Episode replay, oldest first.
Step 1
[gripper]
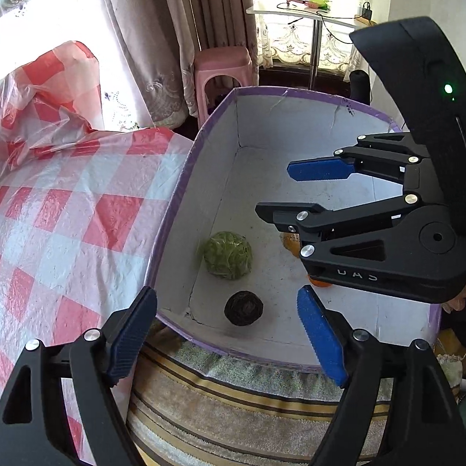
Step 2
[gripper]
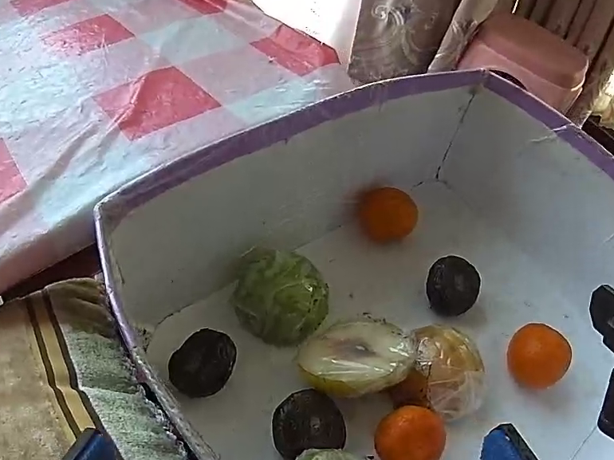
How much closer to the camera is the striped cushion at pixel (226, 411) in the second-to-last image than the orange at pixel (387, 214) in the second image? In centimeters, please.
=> 22.3 centimeters
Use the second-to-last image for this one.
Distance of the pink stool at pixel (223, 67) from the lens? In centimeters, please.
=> approximately 84.5 centimeters
